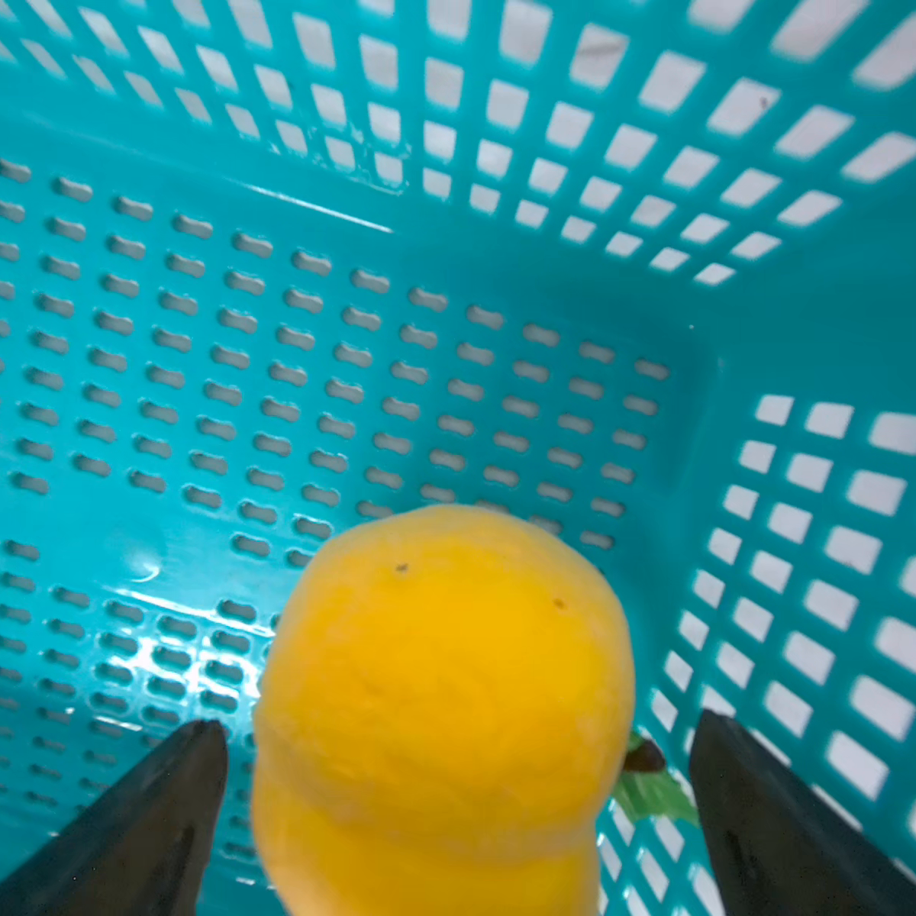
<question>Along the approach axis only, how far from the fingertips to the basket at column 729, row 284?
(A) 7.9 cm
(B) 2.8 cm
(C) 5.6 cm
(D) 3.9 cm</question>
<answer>C</answer>
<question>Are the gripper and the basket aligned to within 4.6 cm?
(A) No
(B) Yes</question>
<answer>A</answer>
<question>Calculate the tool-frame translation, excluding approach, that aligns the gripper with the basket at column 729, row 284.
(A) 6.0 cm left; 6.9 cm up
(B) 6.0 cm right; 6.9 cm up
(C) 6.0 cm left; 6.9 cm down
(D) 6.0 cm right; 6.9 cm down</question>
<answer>B</answer>
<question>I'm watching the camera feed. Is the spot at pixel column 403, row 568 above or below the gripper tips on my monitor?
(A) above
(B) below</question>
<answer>A</answer>
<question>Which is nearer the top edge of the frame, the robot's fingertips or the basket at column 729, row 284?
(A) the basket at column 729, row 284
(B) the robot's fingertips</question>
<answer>A</answer>
